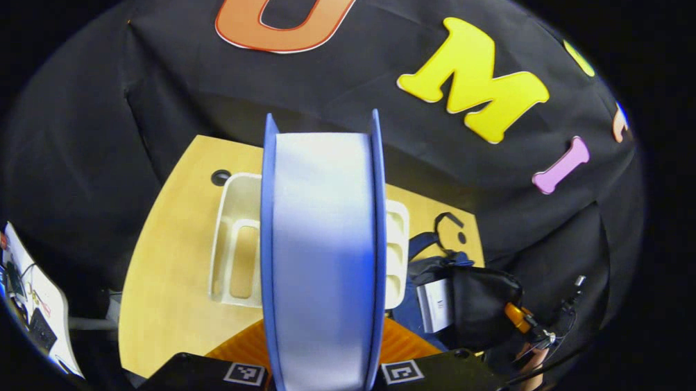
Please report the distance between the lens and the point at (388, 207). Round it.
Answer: The point at (388, 207) sits about 40 cm away.
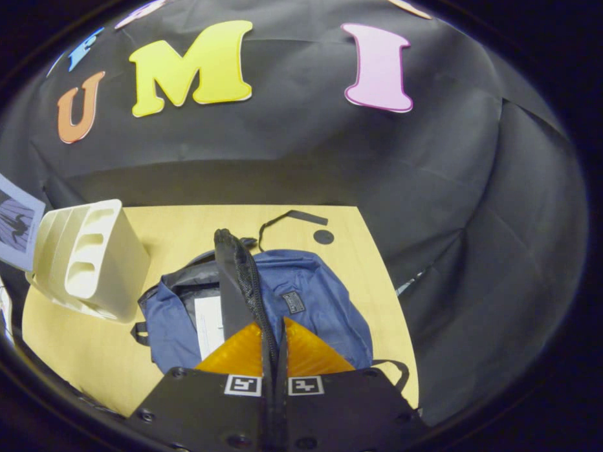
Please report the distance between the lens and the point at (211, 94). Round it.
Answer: The point at (211, 94) sits about 38 cm away.
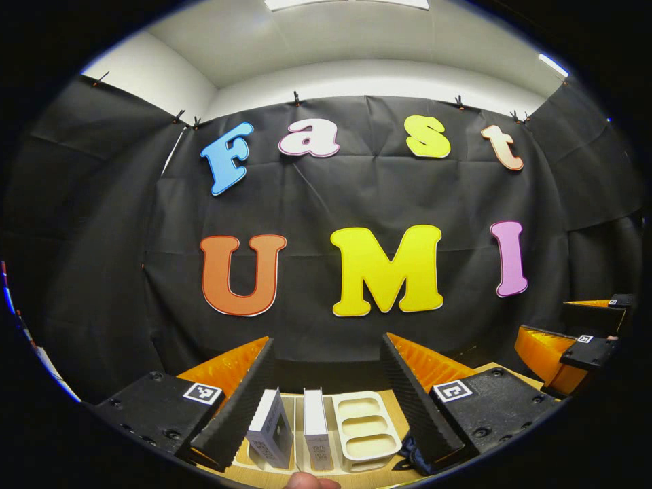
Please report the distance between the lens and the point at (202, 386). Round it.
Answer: The point at (202, 386) sits about 6 cm away.
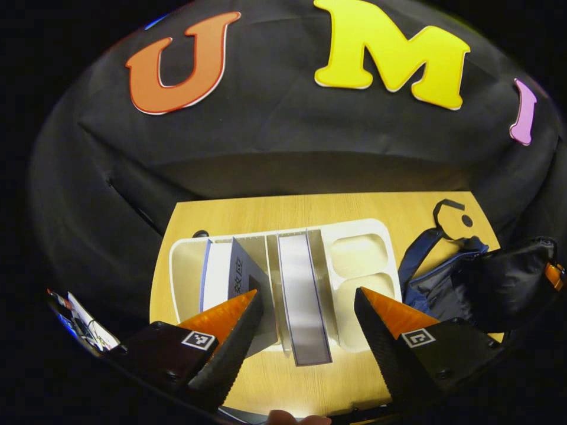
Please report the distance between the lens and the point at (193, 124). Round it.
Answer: The point at (193, 124) sits about 33 cm away.
